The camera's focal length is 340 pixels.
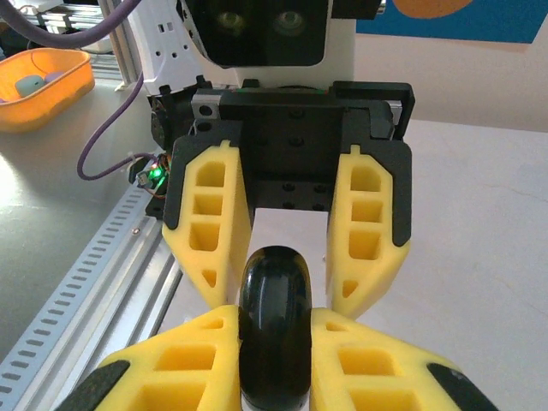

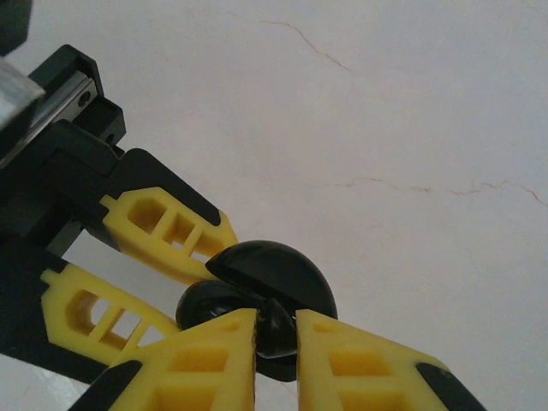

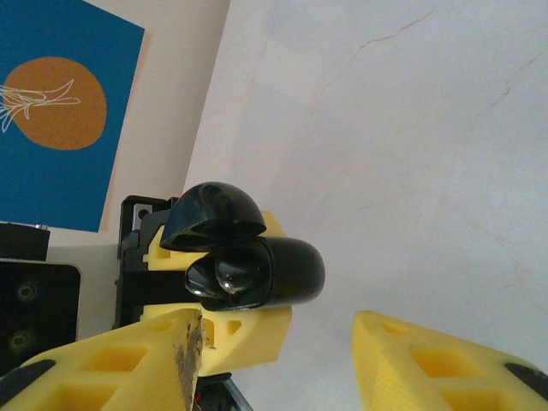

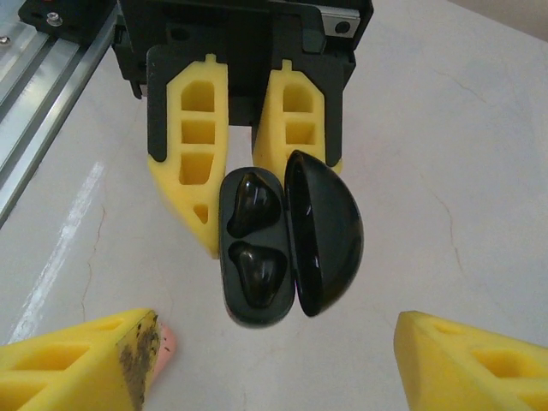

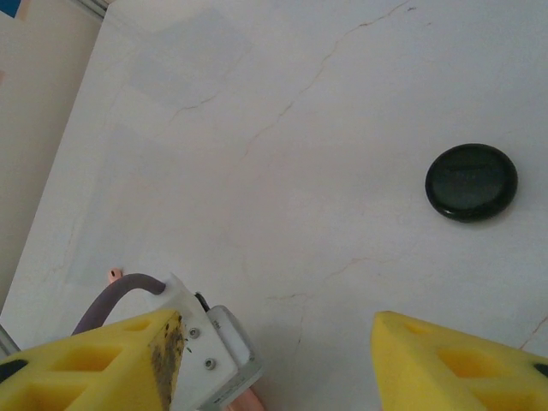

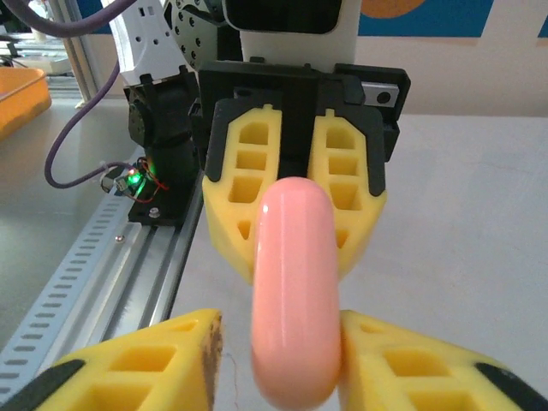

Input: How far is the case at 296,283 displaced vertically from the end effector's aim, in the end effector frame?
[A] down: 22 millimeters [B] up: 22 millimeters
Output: B
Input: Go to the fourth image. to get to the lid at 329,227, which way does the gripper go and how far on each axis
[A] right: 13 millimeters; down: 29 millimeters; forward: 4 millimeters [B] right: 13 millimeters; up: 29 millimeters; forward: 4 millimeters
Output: B
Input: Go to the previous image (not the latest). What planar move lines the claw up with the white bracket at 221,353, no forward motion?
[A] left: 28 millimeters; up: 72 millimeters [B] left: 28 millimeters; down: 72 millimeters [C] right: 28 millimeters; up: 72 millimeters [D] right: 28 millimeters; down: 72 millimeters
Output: B
